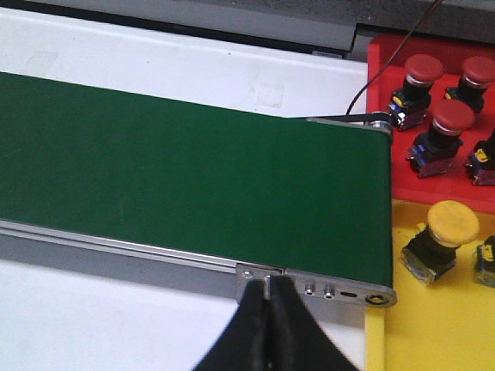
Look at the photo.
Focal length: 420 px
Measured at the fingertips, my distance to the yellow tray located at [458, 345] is 0.276 m.
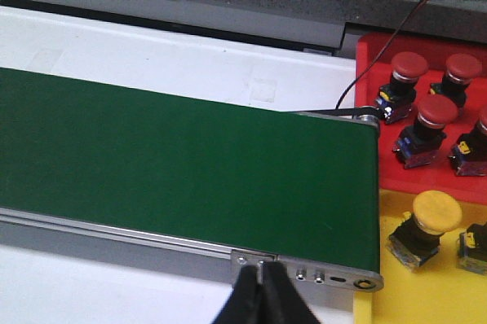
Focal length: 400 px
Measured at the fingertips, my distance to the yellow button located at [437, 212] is 0.239 m.
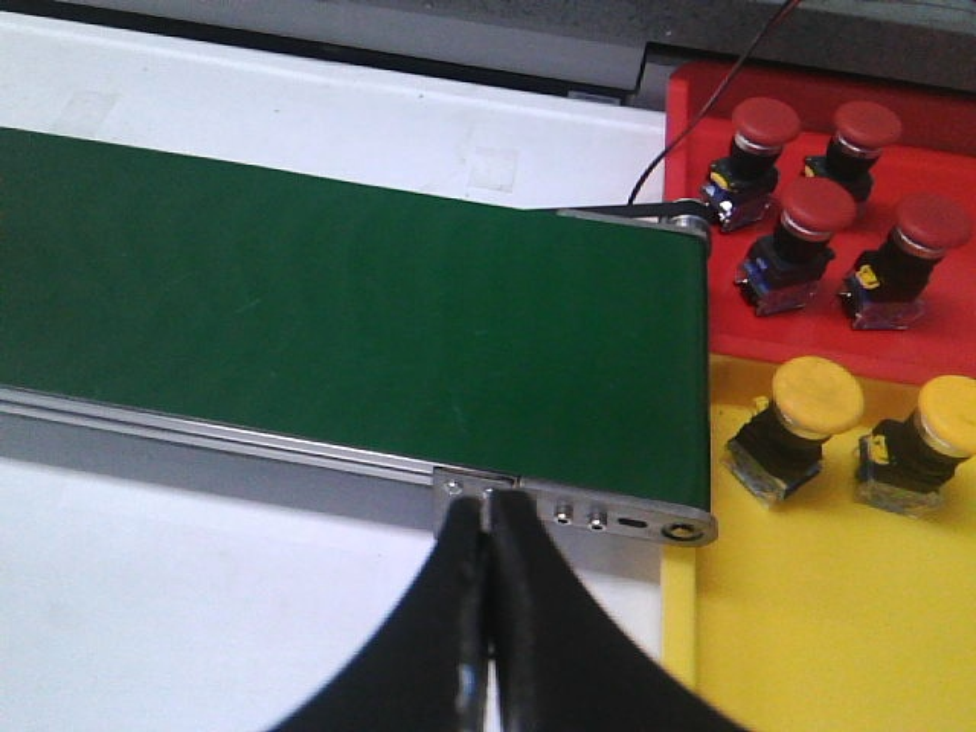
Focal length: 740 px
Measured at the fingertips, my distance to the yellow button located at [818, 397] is 0.240 m.
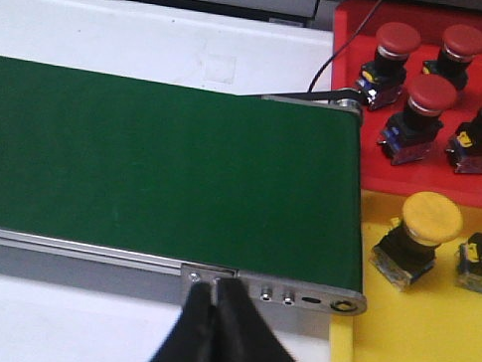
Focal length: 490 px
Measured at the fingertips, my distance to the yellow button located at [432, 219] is 0.239 m.
